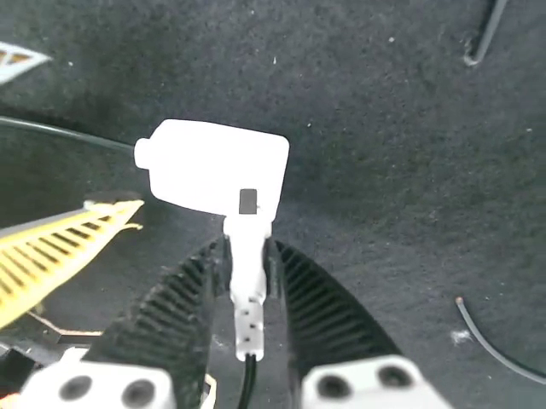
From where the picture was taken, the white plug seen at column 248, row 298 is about 12cm away.
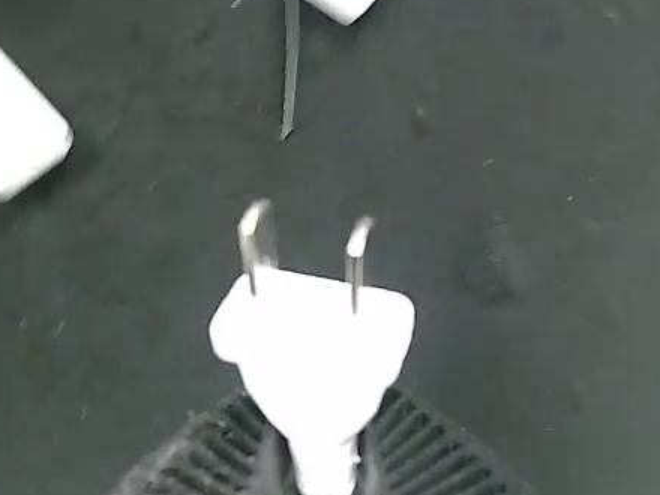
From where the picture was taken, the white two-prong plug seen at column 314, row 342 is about 11cm away.
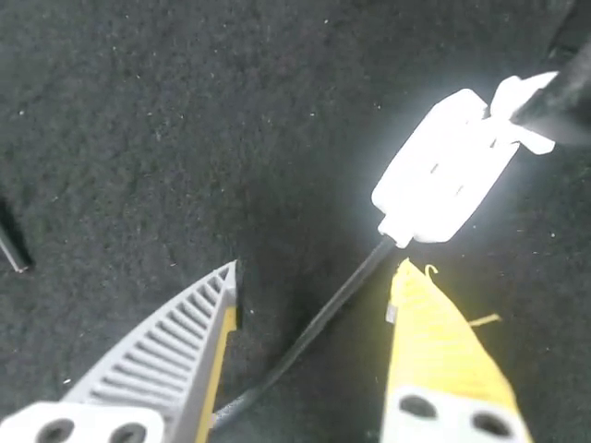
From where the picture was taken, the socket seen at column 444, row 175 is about 14cm away.
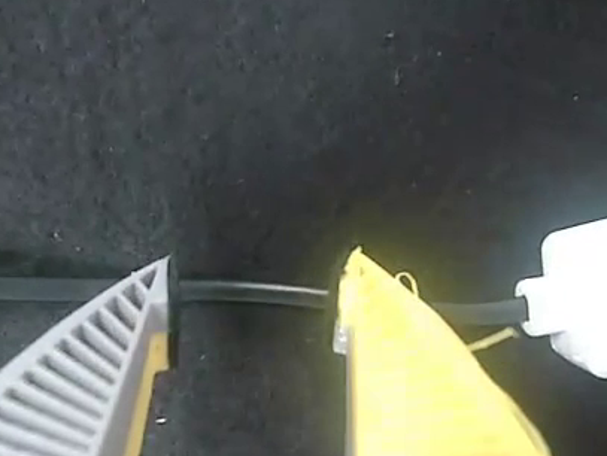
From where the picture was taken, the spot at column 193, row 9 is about 14cm away.
